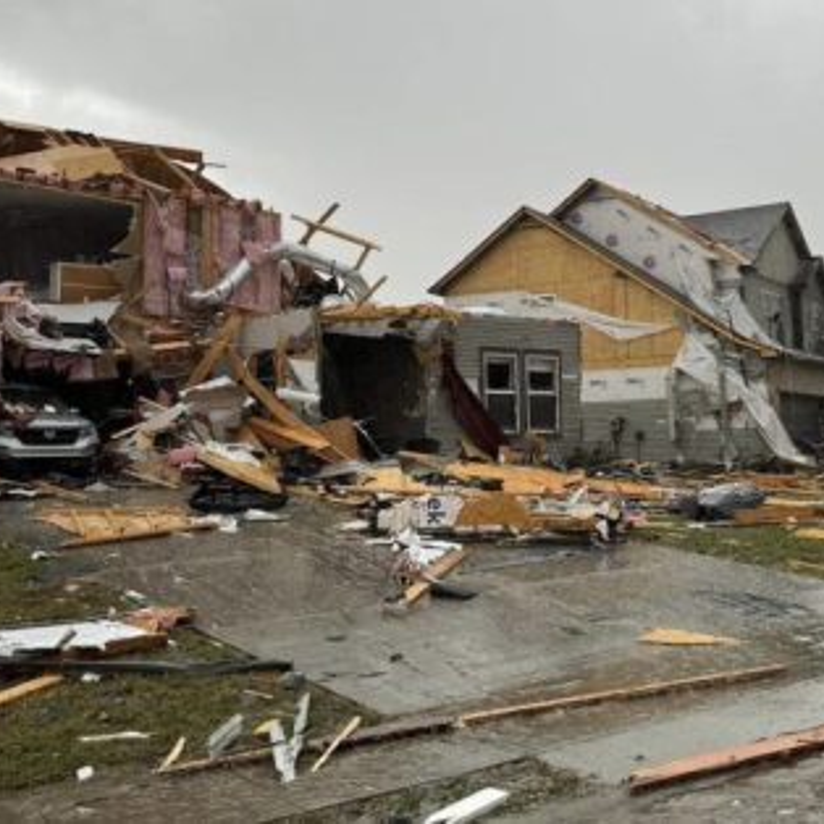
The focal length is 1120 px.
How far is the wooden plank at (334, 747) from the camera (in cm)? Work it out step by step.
Edges: (361, 716), (309, 772)
True span: about 36.8 cm
Apparent span = sqrt((361 - 309)^2 + (772 - 716)^2) = 76 px
Depth = focal length * true span / apparent span = 1120 * 36.8 / 76 = 542.3 cm
